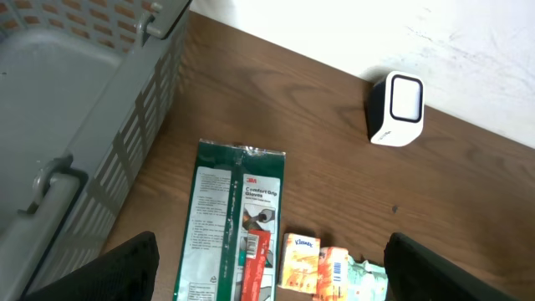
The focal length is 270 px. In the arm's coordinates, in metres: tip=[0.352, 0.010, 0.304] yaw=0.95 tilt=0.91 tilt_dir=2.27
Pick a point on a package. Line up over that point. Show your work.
Package: at (238, 172)
Spot straight below the gripper: (197, 262)
Offset right in the picture ≈ 0.049 m
Offset up in the picture ≈ 0.131 m
Picture right, in the arm's axes = (cos(yaw), sin(yaw)) = (cos(0.95), sin(0.95)) = (0.582, 0.813)
Picture up, in the arm's axes = (-sin(yaw), cos(yaw)) = (-0.813, 0.582)
Move = offset right * picture right + offset up * picture up = 0.049 * (0.582, 0.813) + 0.131 * (-0.813, 0.582) = (-0.078, 0.116) m
New position = tip + move = (0.352, 0.010) + (-0.078, 0.116) = (0.274, 0.126) m
Distance to move = sqrt((-0.078)^2 + 0.116^2) = 0.140 m
Lined up before the move (within 0.02 m)? 0.140 >= 0.02, so no
